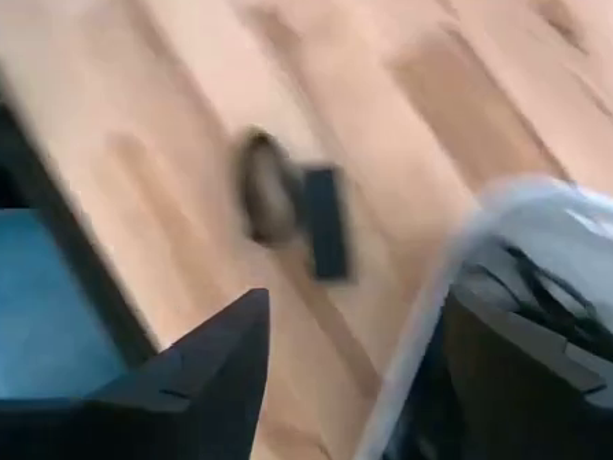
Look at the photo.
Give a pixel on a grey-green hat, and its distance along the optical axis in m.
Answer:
Not in view
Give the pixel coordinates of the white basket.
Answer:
586,243
